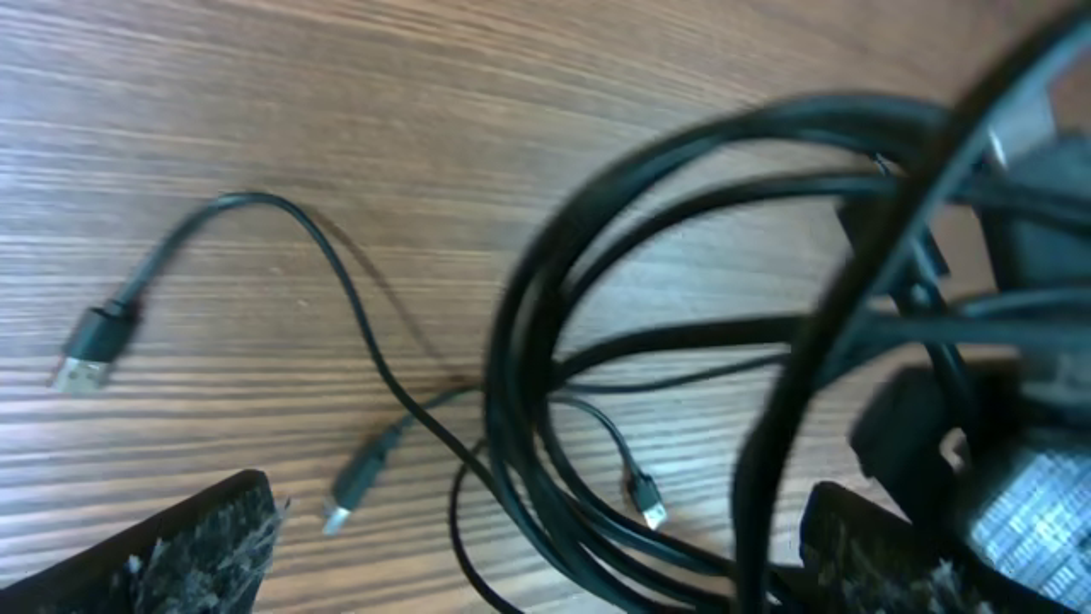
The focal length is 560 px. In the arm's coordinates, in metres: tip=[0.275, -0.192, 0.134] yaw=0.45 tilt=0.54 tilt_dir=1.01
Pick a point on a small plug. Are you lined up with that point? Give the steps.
Small plug: pixel (104, 331)
Spot straight below the gripper: (380, 331)
Offset right in the image ≈ -0.089 m
Offset up in the image ≈ 0.010 m
Image right, in the arm's axes = (cos(yaw), sin(yaw)) = (cos(0.45), sin(0.45)) = (0.900, 0.435)
Image up, in the arm's axes = (-sin(yaw), cos(yaw)) = (-0.435, 0.900)
Move = offset right × image right + offset up × image up = -0.089 × (0.900, 0.435) + 0.010 × (-0.435, 0.900) = (-0.084, -0.030) m
Target = tip + move = (0.275, -0.192) + (-0.084, -0.030) = (0.191, -0.222) m
Length of the move = √((-0.084)² + (-0.030)²) = 0.089 m
Lined up (within 0.02 m)? 0.089 ≥ 0.02, so no
